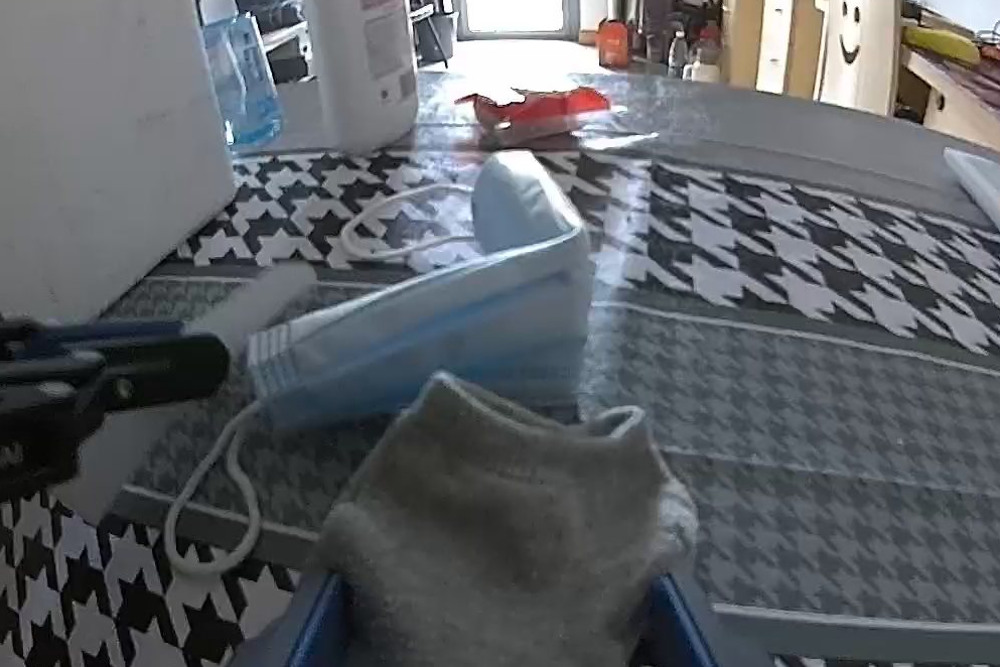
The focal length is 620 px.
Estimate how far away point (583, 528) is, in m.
0.124
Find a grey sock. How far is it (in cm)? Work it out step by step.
Pixel: (510, 593)
Opposite edges: (320, 536), (636, 623)
Size in pixels = √((636 − 320)² + (623 − 536)²) = 328 px
Real size ≈ 6.5 cm
Distance = focal length × real size ÷ size in pixels = 620 × 6.5 ÷ 328 = 12.3 cm
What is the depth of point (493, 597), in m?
0.117
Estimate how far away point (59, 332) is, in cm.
14.1
